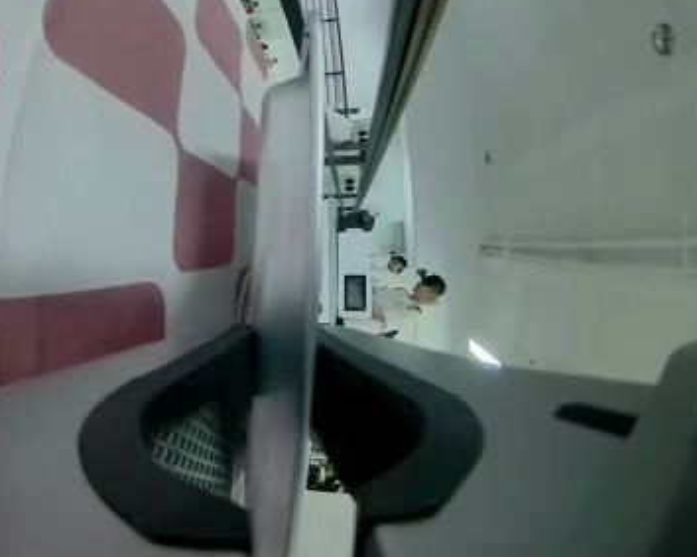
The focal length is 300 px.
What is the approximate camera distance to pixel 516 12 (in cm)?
293.8

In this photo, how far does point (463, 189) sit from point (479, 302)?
2.173 metres

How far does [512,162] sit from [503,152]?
31.3 cm

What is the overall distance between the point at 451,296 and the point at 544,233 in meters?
2.326

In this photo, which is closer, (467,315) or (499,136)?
(499,136)

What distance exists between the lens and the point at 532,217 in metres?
4.089

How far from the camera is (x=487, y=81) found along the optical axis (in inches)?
170.95

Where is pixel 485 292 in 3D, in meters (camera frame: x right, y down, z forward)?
(2.544, 0.332, 5.688)

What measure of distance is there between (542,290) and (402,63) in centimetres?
429.6

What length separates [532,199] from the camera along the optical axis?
13.195ft

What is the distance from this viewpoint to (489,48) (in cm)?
393.5

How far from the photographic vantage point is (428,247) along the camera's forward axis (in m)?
5.704

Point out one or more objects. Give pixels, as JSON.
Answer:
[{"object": "tray", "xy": [282, 207]}]

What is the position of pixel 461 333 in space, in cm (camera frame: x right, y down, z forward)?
(220.2, 111.8, 605.5)

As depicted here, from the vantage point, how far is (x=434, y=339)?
19.556 ft

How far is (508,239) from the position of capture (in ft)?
15.718
